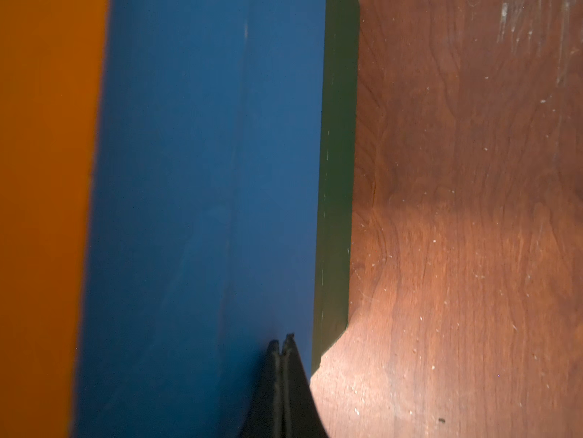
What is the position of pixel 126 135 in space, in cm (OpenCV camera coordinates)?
(-3.4, -1.6, 4.9)

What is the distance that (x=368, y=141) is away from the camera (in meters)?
0.249

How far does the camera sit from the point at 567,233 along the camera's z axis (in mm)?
180

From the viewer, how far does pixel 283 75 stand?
3.80 inches

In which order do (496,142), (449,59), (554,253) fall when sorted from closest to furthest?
(554,253) < (496,142) < (449,59)

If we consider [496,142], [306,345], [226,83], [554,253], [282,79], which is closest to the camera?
[226,83]

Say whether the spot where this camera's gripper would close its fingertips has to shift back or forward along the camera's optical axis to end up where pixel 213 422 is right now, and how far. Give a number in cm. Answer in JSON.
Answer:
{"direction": "back", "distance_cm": 2.4}

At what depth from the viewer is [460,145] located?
0.214 meters

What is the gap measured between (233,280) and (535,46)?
28.3cm

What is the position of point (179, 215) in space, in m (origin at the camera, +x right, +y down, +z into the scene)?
(-0.028, -0.001, 0.060)

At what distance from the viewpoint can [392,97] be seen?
0.243 m

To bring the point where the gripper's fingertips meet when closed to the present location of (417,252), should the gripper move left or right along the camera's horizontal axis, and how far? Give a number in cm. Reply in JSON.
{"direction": "right", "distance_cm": 11.3}

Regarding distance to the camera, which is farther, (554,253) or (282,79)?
(554,253)

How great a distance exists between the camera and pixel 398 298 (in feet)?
0.737

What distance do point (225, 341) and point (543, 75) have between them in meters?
0.282

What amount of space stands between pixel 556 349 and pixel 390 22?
0.294m

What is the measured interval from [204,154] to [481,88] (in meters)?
0.250

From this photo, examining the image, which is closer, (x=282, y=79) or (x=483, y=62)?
(x=282, y=79)

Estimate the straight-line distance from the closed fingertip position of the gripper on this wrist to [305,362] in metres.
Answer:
0.035

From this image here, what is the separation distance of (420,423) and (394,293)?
99mm

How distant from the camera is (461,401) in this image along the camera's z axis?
199 millimetres

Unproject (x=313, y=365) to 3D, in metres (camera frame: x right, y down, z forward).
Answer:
(0.014, 0.088, 0.160)

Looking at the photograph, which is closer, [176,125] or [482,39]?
[176,125]

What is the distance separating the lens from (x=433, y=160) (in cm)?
22.2

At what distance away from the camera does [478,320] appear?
0.650 ft

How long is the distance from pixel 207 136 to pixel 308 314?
9.5cm

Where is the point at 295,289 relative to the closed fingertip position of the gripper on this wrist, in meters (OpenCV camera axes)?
(0.003, -0.020, 0.017)
